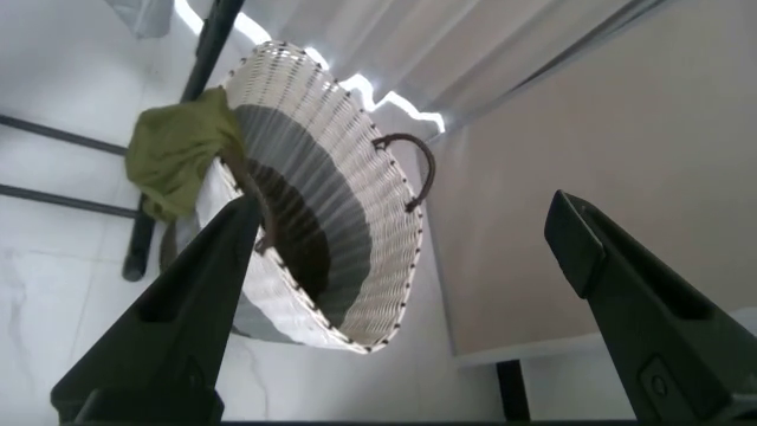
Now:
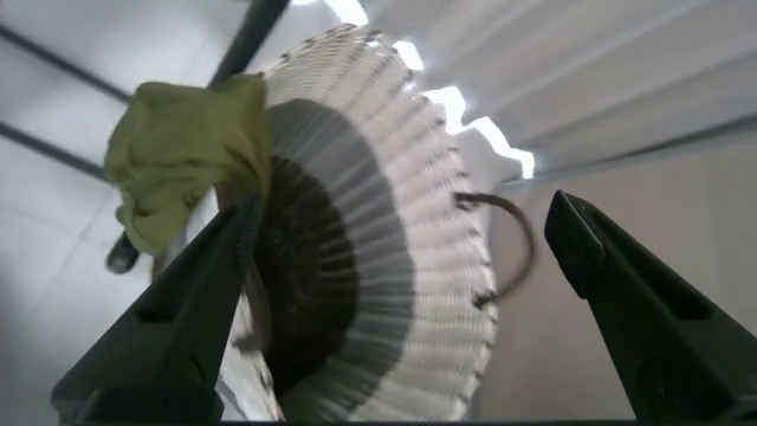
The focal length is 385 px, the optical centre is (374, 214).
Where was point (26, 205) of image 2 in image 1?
[43, 245]
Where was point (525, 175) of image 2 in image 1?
[441, 131]
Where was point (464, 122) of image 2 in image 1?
[377, 99]
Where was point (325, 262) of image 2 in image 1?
[295, 231]
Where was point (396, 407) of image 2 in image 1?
[373, 295]
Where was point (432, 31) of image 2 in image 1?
[327, 35]
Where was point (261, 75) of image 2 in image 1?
[221, 86]
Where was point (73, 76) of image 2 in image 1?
[48, 136]
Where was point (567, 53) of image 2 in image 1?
[438, 25]
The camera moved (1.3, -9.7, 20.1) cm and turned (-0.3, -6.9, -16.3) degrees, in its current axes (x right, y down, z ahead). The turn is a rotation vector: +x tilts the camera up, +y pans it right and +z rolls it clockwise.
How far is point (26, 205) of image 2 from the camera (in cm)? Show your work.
In image 1: (43, 245)
Lens distortion: small
Corrected for the turn = (43, 245) rotated by (0.3, 6.9, 16.3) degrees = (120, 161)
Disparity in x = 120 - 26 = 94 px
Pixels from centre = 120 - 374 = -254 px
Depth = (focal length * move right - pixels from centre * move ahead) / disparity = (385 * 1.3 - (-254) * 20.1) / 94 = (500.5 - (-5105.4)) / 94 = 5605.9 / 94 = 59.6 cm
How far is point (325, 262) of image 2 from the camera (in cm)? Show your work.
In image 1: (295, 231)
Lens distortion: small
Corrected for the turn = (295, 231) rotated by (0.3, 6.9, 16.3) degrees = (341, 213)
Disparity in y = 213 - 262 = -49 px
Pixels from centre = 213 - 214 = -1 px
Depth = (focal length * move down - pixels from centre * move ahead) / disparity = (385 * (-9.7) - (-1) * 20.1) / (-49) = (-3734.5 - (-20.1)) / (-49) = -3714.4 / (-49) = 75.8 cm
